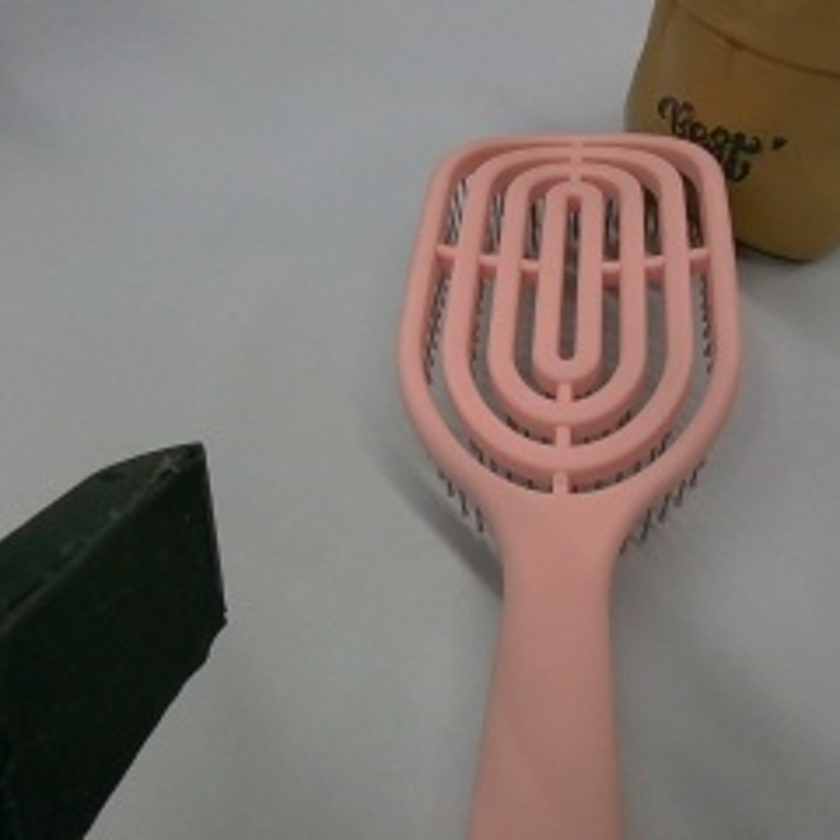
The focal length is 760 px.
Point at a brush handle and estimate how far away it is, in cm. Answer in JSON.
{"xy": [547, 796], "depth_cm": 11.8}
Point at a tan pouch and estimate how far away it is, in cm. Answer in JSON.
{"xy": [799, 82], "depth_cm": 17.2}
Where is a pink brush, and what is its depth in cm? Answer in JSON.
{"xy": [572, 320], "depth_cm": 17.4}
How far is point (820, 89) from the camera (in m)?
0.17
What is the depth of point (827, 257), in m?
0.22
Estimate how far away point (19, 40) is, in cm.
30.9
